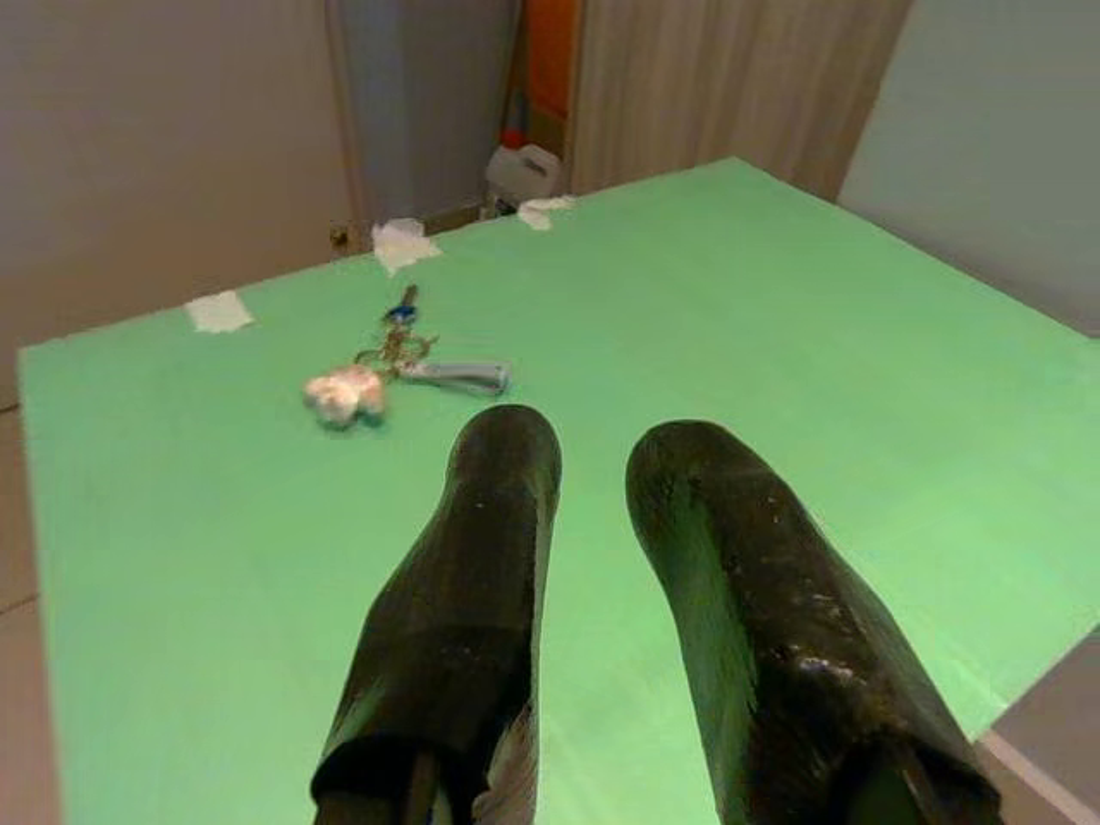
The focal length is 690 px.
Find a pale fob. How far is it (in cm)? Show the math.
Location: (341, 394)
Edge pixels: (313, 405), (382, 385)
Apparent size = sqrt((382 - 313)**2 + (405 - 385)**2) = 72 px
True size ~ 3.9 cm
Distance from the camera = focal length * true size / apparent size = 690 * 3.9 / 72 = 37.4 cm
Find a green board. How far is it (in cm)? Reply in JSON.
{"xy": [224, 537], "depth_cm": 33.0}
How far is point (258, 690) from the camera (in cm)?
27.7
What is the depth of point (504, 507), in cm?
7.1
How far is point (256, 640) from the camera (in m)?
0.292
